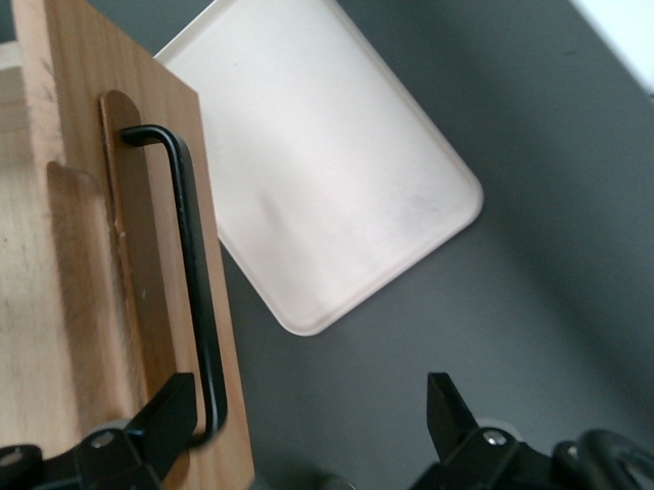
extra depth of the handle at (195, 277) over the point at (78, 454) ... 8 centimeters
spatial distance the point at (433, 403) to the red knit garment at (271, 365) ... Not in frame
